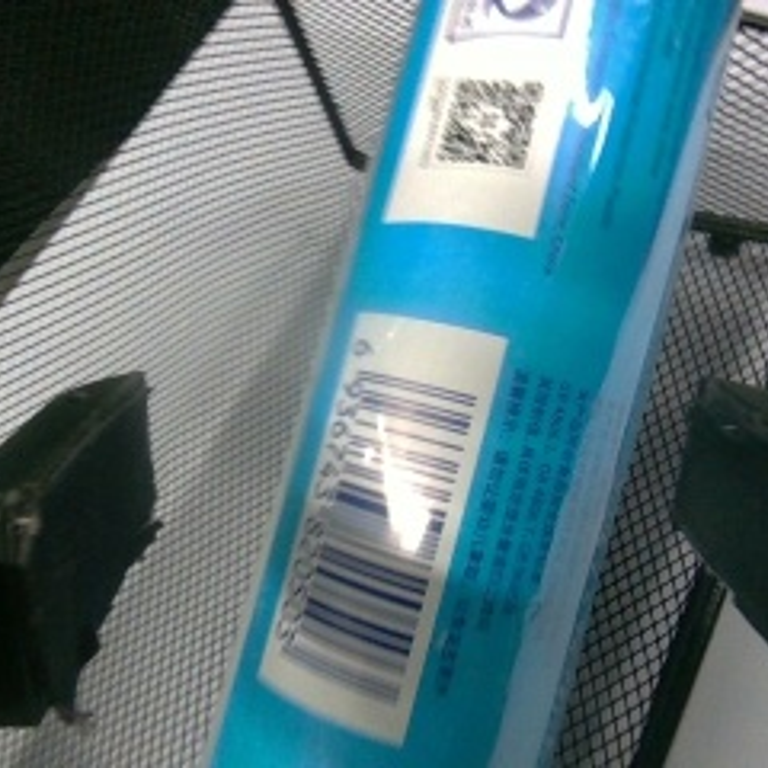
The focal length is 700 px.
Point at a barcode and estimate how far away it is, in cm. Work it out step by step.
Pixel: (363, 590)
Edge pixels: (329, 714), (431, 324)
Size in the image = √((431 - 329)² + (714 - 324)²) = 403 px
Actual size ≈ 5.9 cm
Distance from the camera = focal length · actual size / size in the image = 700 · 5.9 / 403 = 10.2 cm
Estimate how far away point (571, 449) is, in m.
0.104
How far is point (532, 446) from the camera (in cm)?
10.2
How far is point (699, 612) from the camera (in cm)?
12.9
